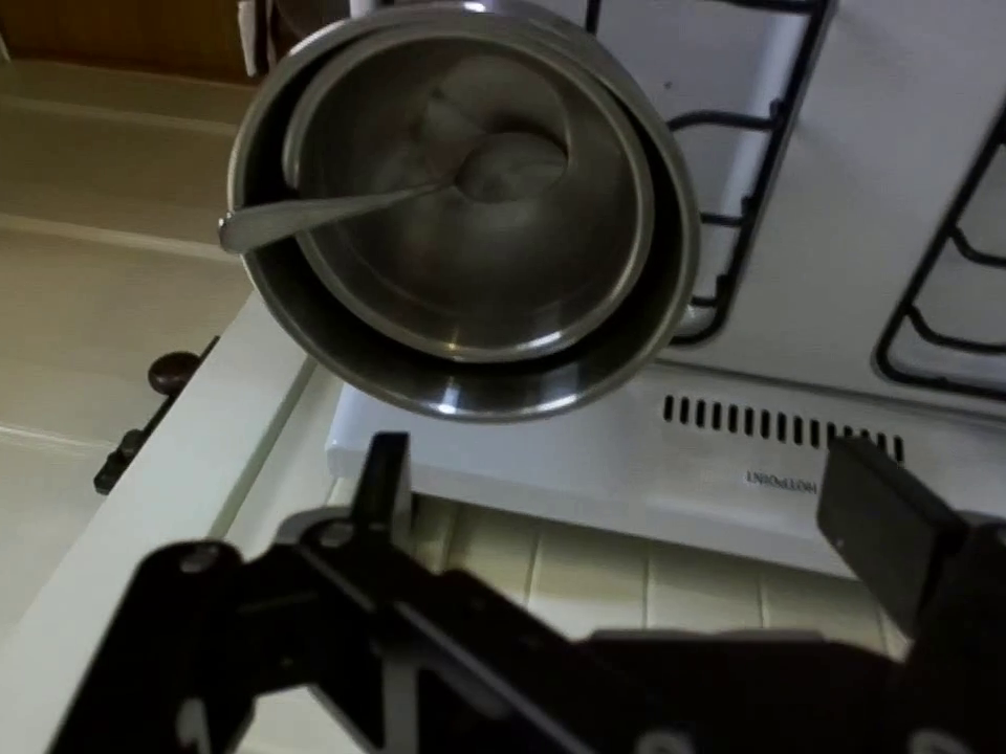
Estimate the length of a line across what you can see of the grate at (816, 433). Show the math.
True size ~ 15.8 cm
Opposite edges: (663, 407), (904, 448)
Apparent size = sqrt((904 - 663)**2 + (448 - 407)**2) = 244 px
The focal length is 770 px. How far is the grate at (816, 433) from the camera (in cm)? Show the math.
Distance from the camera = focal length * true size / apparent size = 770 * 15.8 / 244 = 49.9 cm
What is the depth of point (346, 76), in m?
0.335
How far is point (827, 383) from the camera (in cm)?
52.0
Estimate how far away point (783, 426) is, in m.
0.520
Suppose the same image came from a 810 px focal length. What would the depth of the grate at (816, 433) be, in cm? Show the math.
Distance from the camera = focal length * true size / apparent size = 810 * 15.8 / 244 = 52.5 cm
